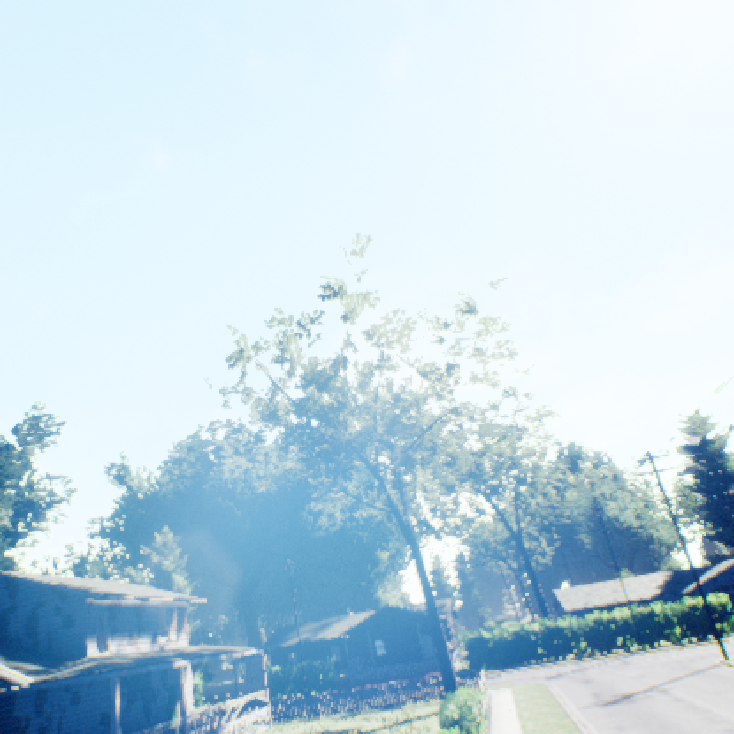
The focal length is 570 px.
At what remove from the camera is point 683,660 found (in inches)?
1327

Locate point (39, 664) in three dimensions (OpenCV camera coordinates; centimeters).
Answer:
(-1464, 1333, 2241)

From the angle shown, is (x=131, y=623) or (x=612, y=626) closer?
(x=131, y=623)

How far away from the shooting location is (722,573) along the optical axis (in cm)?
5396

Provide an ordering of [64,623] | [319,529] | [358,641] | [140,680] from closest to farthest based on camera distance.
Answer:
[64,623], [140,680], [358,641], [319,529]

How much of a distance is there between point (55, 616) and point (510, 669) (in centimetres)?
3309

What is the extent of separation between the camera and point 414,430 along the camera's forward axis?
31.9 meters

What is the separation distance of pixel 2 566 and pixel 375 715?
88.8ft

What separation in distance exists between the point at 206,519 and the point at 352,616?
81.5 ft

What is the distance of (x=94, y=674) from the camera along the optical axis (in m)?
19.2

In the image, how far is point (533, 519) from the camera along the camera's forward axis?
6288cm

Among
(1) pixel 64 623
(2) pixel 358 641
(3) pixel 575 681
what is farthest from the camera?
(2) pixel 358 641

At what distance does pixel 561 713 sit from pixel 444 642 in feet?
27.2

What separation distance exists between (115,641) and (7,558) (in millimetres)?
14821

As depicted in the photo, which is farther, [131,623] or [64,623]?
[131,623]

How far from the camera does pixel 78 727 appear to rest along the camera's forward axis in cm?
2258

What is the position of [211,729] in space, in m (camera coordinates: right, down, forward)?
(-7.48, 17.44, 24.48)

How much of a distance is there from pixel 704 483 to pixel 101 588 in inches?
2829

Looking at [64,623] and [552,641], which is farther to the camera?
[552,641]

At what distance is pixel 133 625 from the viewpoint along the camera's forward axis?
28664mm

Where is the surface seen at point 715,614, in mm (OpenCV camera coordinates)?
(27000, 19858, 45395)

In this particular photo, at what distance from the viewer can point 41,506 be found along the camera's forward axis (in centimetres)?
4274

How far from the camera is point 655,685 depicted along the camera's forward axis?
26.6m
